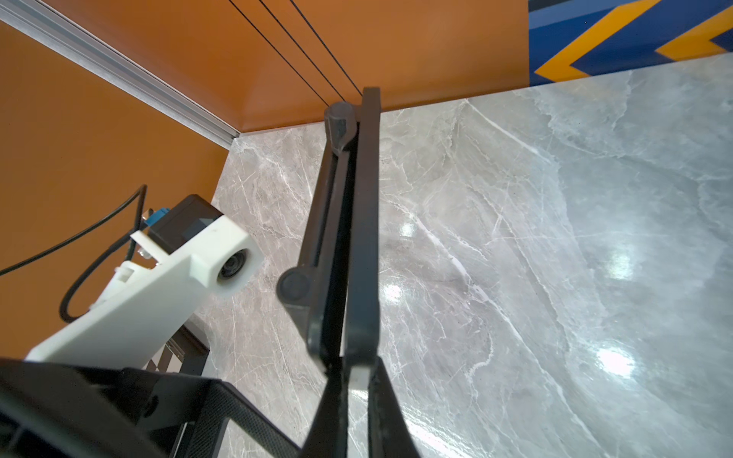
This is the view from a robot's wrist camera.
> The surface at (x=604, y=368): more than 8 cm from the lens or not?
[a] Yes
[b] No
[a] Yes
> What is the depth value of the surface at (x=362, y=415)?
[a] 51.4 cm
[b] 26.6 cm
[b] 26.6 cm
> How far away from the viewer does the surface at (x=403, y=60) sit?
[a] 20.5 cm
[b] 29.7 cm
[b] 29.7 cm
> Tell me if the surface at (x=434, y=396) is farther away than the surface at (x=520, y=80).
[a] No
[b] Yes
[a] No
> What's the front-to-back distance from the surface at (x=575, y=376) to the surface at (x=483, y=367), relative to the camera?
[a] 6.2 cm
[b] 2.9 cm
[b] 2.9 cm
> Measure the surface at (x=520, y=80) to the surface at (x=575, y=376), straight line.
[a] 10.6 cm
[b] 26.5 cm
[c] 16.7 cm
[b] 26.5 cm
